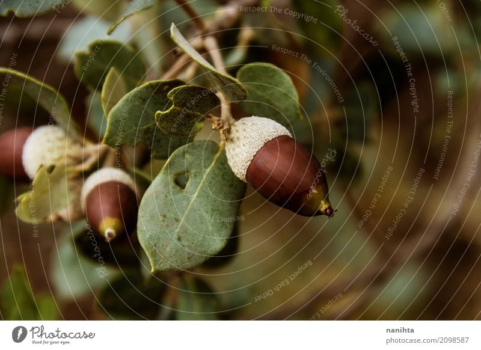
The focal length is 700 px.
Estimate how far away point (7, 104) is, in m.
0.185
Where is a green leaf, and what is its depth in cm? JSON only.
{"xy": [189, 208], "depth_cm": 15.6}
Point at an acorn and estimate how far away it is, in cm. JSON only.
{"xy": [277, 166], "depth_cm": 14.9}
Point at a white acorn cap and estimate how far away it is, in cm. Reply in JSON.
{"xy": [249, 141], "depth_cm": 15.0}
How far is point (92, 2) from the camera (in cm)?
19.0
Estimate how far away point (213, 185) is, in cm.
15.7
